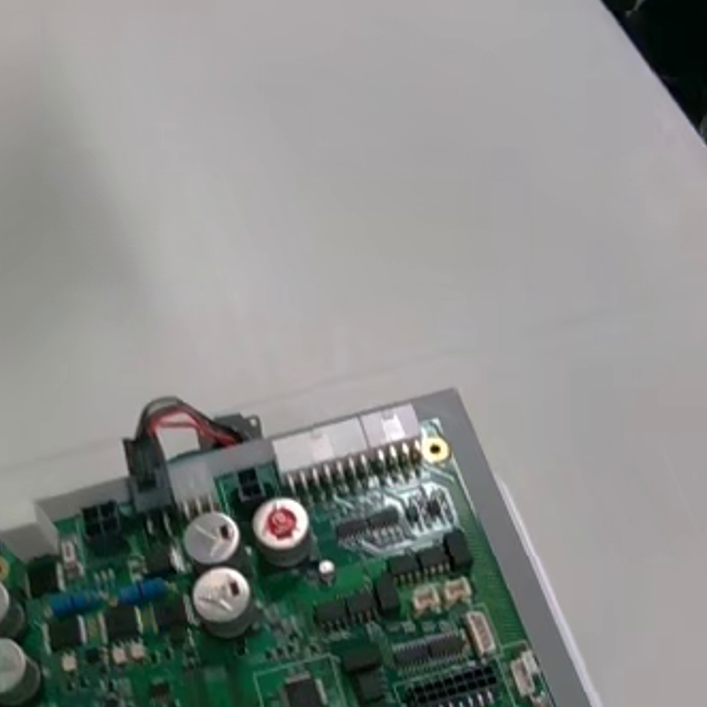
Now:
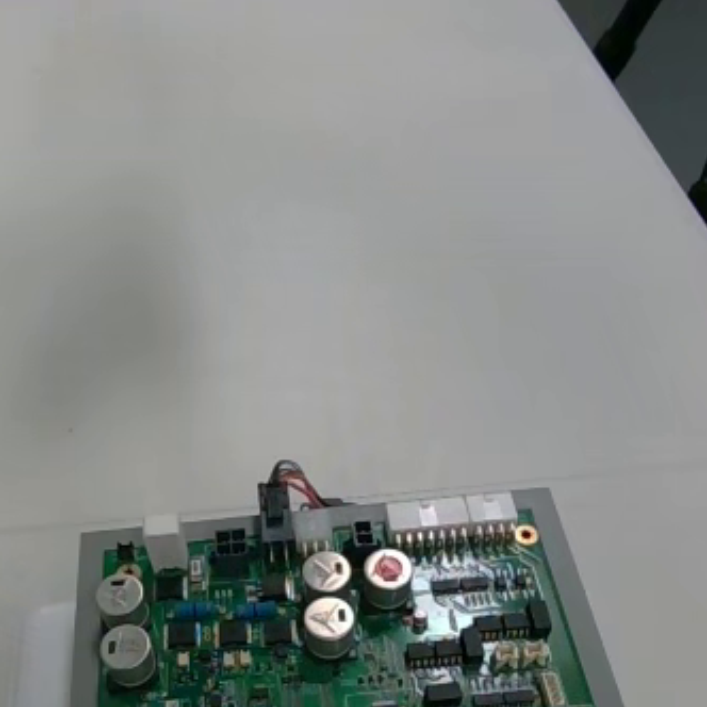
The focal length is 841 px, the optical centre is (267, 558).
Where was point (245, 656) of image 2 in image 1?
[138, 648]
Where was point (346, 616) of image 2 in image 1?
[239, 588]
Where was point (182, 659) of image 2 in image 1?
[68, 662]
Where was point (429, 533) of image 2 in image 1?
[324, 468]
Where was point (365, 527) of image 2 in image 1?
[249, 475]
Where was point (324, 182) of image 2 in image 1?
[179, 30]
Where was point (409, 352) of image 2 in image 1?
[299, 223]
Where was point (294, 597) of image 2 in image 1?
[184, 568]
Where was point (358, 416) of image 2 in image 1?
[253, 308]
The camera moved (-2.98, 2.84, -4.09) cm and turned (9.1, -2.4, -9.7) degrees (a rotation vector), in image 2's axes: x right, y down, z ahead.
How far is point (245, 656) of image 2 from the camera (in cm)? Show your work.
Match in image 1: (138, 648)
Lens distortion: small
With the camera's turn undone = (138, 648) rotated by (-9.1, 2.4, 9.7) degrees = (146, 764)
Shift in y = 764 - 656 = 108 px
Pixels from centre = 764 - 558 = 206 px
Depth = (focal length · move down - pixels from centre · move ahead) / shift = (841 · 2.84 - 206 · (-4.09)) / 108 = (2388.44 - (-842.54)) / 108 = 3230.98 / 108 = 29.9 cm
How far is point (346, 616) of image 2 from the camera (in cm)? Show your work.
Match in image 1: (239, 588)
Lens distortion: small
With the camera's turn undone = (239, 588) rotated by (-9.1, 2.4, 9.7) degrees = (258, 721)
Shift in y = 721 - 616 = 105 px
Pixels from centre = 721 - 558 = 163 px
Depth = (focal length · move down - pixels from centre · move ahead) / shift = (841 · 2.84 - 163 · (-4.09)) / 105 = (2388.44 - (-666.67)) / 105 = 3055.11 / 105 = 29.1 cm
